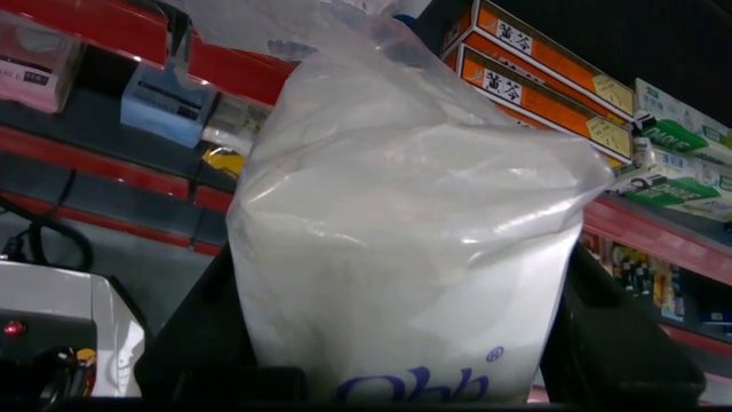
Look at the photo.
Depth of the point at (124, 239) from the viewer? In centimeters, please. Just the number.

95.8

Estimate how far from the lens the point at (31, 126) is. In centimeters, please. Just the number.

55.6

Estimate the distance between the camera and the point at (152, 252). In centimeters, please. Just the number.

97.8

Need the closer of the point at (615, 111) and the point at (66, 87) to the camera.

point at (615, 111)

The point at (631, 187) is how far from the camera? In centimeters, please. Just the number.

36.3

